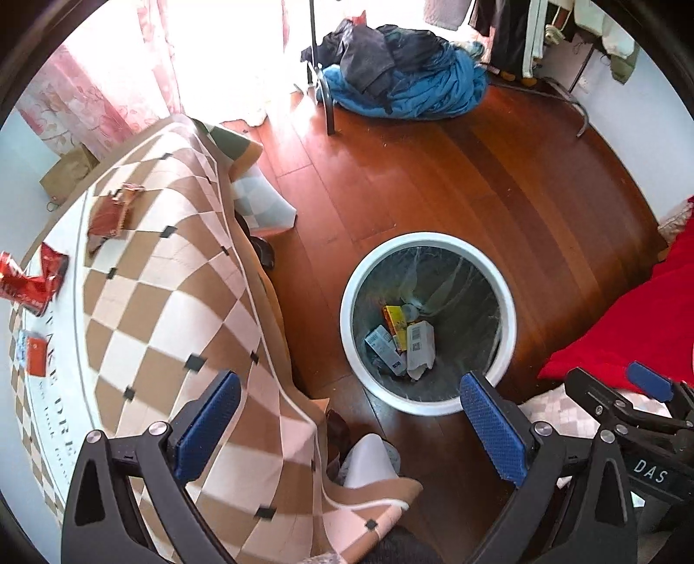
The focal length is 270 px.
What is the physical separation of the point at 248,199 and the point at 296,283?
230mm

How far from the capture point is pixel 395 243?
1.184ft

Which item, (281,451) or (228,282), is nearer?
(281,451)

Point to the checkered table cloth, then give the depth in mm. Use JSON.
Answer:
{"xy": [174, 278], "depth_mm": 189}

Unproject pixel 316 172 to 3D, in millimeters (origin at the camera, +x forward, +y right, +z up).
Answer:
(729, -97, 360)

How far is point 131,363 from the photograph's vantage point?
0.169 metres

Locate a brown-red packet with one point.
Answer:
[111,215]

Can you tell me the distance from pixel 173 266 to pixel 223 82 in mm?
831

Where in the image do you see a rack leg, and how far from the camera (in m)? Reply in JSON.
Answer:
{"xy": [330, 109], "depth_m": 0.674}

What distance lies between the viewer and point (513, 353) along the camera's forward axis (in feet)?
1.888

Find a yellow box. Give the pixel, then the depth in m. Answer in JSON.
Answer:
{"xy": [396, 319], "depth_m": 0.552}

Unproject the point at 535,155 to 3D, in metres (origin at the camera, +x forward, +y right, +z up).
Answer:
(0.748, 0.722, 0.536)

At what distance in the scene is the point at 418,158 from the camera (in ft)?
2.406

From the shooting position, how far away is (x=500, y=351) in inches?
12.81

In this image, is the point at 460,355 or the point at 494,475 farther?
the point at 494,475

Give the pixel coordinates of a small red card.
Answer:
(35, 356)

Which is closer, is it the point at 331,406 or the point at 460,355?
the point at 460,355

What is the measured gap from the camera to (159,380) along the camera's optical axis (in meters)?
0.166

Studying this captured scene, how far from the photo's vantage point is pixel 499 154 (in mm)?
742

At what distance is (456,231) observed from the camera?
66.4cm

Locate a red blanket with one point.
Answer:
(629, 330)

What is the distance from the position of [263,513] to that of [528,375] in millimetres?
675

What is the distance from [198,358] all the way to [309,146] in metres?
0.787
